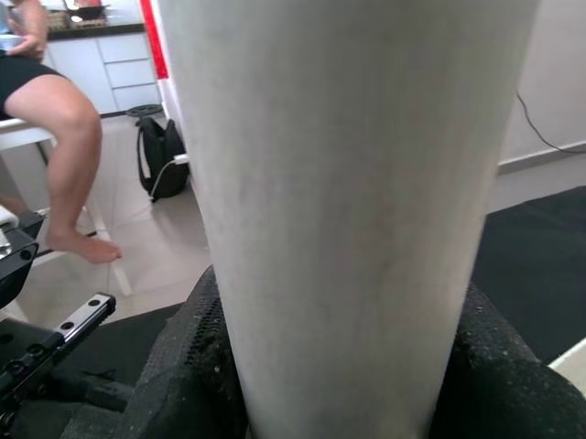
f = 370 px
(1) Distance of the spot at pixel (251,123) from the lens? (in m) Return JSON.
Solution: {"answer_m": 0.043}
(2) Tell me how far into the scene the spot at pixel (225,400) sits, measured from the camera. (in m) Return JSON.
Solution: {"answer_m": 0.060}
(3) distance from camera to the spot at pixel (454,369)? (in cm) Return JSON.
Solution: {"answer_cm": 6.1}
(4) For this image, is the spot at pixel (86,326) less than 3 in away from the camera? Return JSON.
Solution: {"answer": false}
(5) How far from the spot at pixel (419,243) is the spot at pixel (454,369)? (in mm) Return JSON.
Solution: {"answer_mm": 26}
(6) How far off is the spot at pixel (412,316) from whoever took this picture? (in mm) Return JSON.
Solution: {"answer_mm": 52}
